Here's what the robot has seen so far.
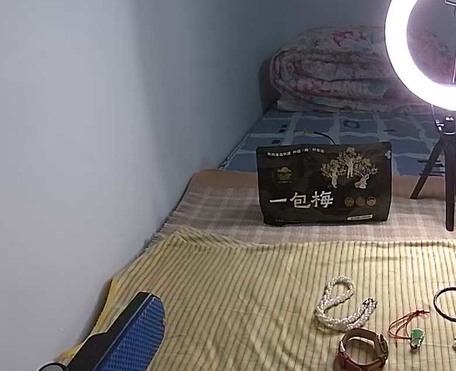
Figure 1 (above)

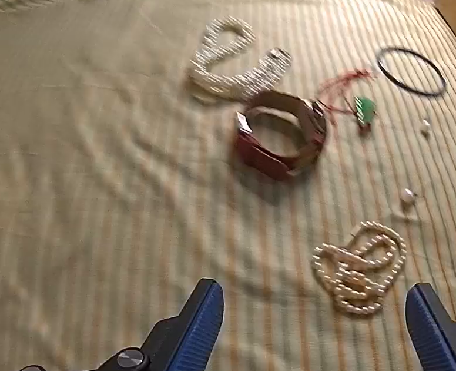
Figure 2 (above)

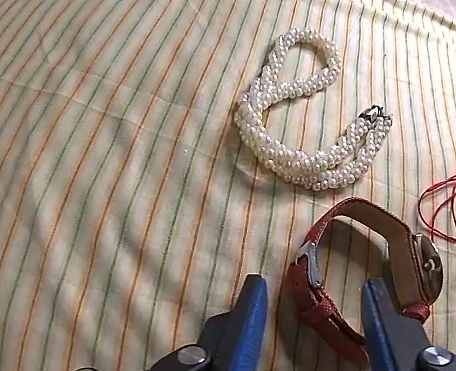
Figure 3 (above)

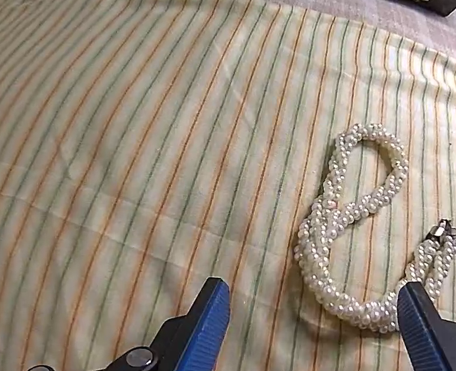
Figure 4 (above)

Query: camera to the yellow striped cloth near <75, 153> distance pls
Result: Around 150 mm.
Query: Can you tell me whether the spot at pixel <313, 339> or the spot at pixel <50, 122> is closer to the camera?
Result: The spot at pixel <313, 339> is closest.
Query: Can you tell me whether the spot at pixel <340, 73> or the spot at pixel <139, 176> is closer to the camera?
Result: The spot at pixel <139, 176>, I think.
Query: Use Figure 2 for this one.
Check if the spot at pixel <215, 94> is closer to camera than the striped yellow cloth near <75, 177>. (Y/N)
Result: N
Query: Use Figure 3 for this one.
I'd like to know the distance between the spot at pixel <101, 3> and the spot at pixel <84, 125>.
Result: Best guess: 84 mm.
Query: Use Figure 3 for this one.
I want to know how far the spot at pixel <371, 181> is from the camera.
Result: Somewhere near 164 mm.
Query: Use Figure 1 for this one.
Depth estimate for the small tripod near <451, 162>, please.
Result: 560 mm, roughly.
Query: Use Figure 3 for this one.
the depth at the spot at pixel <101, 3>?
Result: Somewhere near 181 mm.
